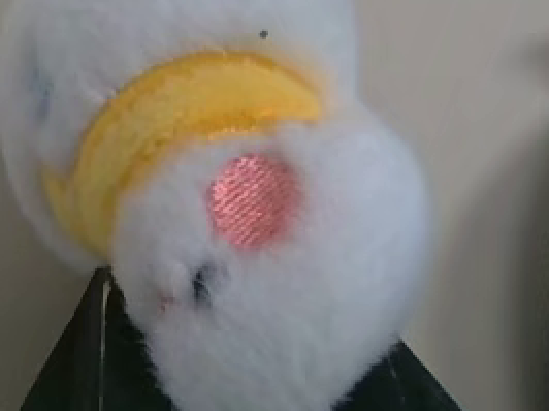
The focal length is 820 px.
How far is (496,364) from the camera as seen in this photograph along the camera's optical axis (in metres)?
0.119

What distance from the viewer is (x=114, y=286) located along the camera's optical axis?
76mm

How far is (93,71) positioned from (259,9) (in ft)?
0.055

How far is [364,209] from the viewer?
0.067 m

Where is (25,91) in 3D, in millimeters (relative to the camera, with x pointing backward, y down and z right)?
(-81, -12, -26)

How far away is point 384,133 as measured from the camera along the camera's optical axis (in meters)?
0.076

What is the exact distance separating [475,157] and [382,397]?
76mm

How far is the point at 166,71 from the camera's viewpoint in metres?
0.074

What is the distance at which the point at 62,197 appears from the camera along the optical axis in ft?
0.263

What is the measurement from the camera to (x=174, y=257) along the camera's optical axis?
0.063 meters

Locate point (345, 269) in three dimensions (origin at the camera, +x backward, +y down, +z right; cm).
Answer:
(-6.4, 0.5, 0.5)

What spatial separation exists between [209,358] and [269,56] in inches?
1.20

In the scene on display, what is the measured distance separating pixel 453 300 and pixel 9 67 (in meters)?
0.072

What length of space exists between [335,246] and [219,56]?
22mm

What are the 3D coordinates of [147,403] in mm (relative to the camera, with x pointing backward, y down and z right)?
(-62, 15, -10)

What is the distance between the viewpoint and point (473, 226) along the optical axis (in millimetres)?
130

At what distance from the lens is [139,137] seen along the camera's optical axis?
0.072 metres
